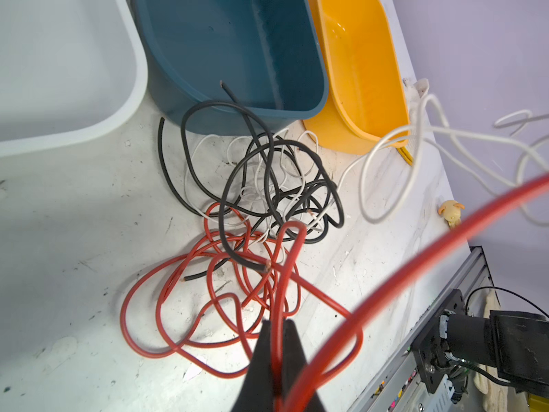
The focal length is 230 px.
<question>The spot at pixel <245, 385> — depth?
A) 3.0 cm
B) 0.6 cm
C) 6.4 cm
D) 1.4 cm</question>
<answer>C) 6.4 cm</answer>
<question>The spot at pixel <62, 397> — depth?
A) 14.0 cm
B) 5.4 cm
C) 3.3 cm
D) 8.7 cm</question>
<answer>A) 14.0 cm</answer>
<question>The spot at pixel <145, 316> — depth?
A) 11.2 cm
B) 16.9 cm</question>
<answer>B) 16.9 cm</answer>
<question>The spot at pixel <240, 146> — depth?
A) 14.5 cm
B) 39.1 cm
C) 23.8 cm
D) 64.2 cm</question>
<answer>C) 23.8 cm</answer>
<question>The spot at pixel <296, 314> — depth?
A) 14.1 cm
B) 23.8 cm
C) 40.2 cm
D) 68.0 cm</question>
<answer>B) 23.8 cm</answer>
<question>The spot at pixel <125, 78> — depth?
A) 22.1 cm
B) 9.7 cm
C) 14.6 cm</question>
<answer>C) 14.6 cm</answer>
